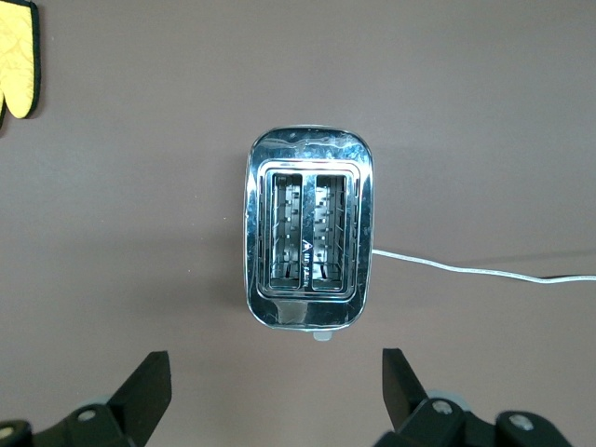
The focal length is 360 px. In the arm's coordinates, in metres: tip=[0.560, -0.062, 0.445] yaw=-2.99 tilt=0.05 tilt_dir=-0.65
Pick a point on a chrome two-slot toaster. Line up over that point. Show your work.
Chrome two-slot toaster: at (310, 240)
Spot straight below the gripper: (296, 255)
Error right in the picture ≈ 0.017 m
Error up in the picture ≈ 0.019 m
Picture right, in the arm's axes = (cos(yaw), sin(yaw)) = (cos(-2.99), sin(-2.99)) = (-0.989, -0.151)
Picture up, in the arm's axes = (-sin(yaw), cos(yaw)) = (0.151, -0.989)
Move = error right × picture right + error up × picture up = 0.017 × (-0.989, -0.151) + 0.019 × (0.151, -0.989) = (-0.014, -0.021) m
Goal = tip + move = (0.560, -0.062) + (-0.014, -0.021) = (0.546, -0.083) m
Distance to move = √((-0.014)² + (-0.021)²) = 0.025 m
Lined up before moving (within 0.02 m)? 0.025 ≥ 0.02, so no
